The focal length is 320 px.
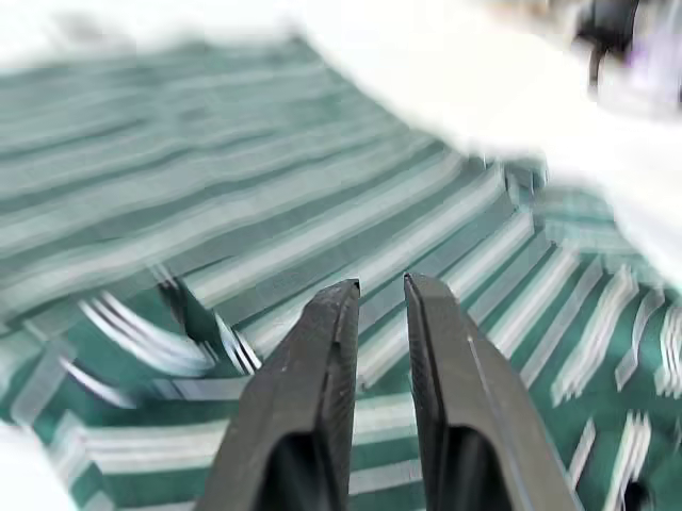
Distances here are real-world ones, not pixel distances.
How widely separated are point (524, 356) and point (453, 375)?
16.0 centimetres

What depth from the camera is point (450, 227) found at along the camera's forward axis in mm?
256

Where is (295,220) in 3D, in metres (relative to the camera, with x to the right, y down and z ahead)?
(-0.040, -0.038, 0.230)

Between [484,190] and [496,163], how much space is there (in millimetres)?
52

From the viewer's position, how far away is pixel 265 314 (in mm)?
182

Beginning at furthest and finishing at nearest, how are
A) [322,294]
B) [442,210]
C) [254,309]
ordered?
[442,210] → [254,309] → [322,294]

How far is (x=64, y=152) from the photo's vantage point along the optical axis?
0.226 metres

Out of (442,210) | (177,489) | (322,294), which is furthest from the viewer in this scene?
(442,210)

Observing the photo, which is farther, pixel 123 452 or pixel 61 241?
pixel 61 241

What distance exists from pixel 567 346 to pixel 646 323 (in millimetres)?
69

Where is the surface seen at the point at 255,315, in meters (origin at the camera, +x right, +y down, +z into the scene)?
(-0.054, 0.024, 0.181)

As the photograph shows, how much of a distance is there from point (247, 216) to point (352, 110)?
0.187 m

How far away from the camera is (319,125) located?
30.7 cm

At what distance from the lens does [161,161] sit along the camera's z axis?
24.0 cm

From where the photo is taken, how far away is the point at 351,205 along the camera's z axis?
0.251 meters

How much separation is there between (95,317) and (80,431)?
53 millimetres

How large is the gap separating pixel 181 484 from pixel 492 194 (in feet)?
0.968

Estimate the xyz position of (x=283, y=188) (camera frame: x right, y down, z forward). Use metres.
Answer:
(-0.052, -0.065, 0.246)

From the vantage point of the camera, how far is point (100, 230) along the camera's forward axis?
196 millimetres

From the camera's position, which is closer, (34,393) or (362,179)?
(34,393)

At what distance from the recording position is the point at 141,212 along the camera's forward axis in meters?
0.210

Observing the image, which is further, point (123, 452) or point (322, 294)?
point (123, 452)

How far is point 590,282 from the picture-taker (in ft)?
0.782
